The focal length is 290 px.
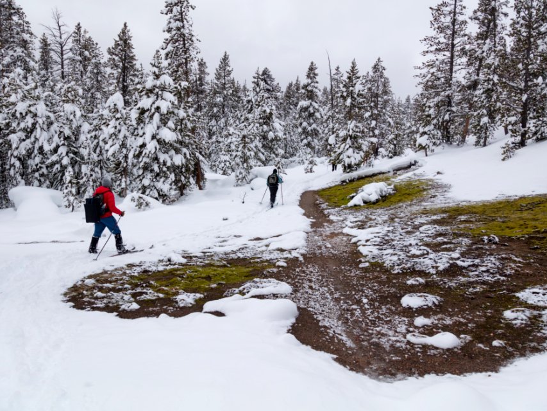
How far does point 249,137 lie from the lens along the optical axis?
90.6ft

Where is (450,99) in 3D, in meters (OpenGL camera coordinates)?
(16.58, 9.90, -27.34)

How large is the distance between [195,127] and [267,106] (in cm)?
1169

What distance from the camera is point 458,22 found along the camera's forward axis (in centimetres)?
2689

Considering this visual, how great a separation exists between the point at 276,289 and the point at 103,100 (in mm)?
33100

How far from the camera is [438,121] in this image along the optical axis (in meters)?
27.5

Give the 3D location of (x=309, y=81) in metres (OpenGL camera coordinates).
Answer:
(5.19, 17.88, -42.41)

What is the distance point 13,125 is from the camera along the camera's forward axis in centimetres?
2389

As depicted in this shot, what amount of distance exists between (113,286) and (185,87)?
733 inches

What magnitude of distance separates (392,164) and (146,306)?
2396 centimetres

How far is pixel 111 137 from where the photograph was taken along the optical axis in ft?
74.1

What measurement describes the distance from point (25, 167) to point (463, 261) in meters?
32.3

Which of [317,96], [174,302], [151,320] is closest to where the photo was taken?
[151,320]

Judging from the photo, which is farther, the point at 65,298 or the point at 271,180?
the point at 271,180

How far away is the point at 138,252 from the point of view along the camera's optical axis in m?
9.14

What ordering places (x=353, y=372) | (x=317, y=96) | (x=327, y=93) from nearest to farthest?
1. (x=353, y=372)
2. (x=317, y=96)
3. (x=327, y=93)

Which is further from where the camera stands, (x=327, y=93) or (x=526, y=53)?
(x=327, y=93)

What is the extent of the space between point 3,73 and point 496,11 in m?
44.4

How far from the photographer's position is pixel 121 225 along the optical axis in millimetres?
12627

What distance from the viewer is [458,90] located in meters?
28.4

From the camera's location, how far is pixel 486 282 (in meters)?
6.01

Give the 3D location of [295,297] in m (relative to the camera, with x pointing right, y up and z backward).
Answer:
(0.45, -1.91, -6.09)

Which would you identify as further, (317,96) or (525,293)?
(317,96)
